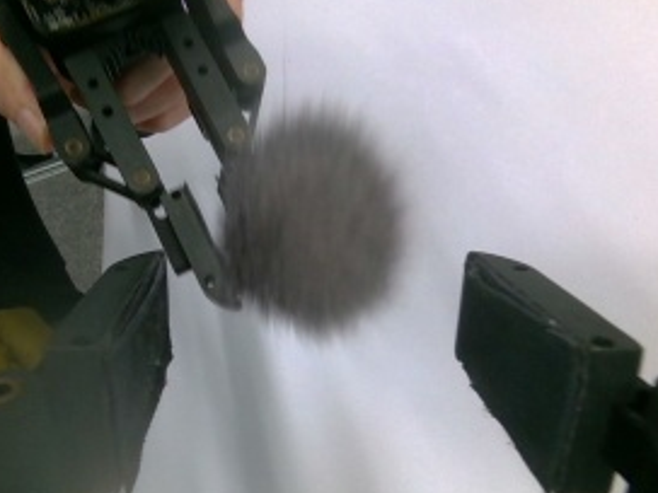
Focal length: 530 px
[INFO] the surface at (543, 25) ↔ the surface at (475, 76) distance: 6.0 centimeters
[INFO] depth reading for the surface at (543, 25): 35.0 centimeters
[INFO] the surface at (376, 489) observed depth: 20.8 centimeters
